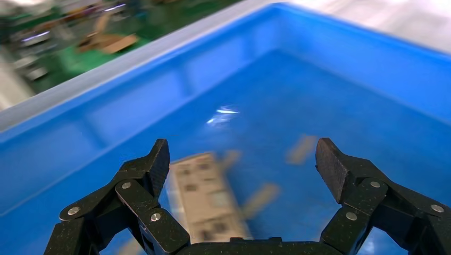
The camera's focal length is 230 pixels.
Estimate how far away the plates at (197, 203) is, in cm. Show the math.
Real size ~ 4.5 cm
Edge pixels: (178, 210), (230, 192)
Size in the image = sqrt((230 - 178)**2 + (210 - 192)**2) = 55 px
Distance = focal length * real size / size in the image = 230 * 4.5 / 55 = 18.8 cm
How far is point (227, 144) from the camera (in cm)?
26.5
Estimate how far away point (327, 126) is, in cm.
27.2
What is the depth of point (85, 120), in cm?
22.9
